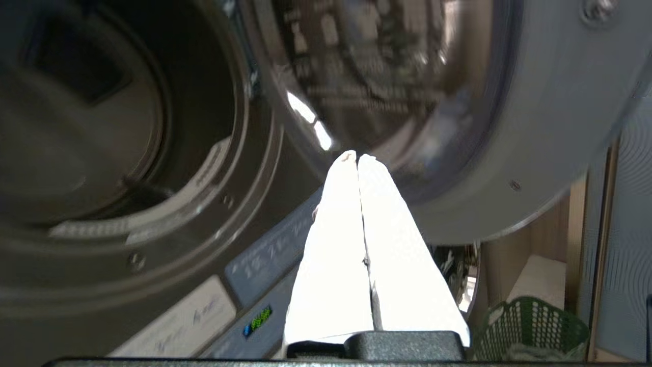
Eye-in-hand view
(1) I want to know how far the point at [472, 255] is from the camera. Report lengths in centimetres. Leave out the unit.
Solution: 138.4
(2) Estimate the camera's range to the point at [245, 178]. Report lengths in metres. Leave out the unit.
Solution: 0.611
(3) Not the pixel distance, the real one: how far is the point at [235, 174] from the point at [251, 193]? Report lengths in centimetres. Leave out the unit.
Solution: 4.6
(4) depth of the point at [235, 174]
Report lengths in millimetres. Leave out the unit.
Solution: 601
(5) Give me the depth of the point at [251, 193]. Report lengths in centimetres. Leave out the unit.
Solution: 61.4
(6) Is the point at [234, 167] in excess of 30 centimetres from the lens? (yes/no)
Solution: Yes
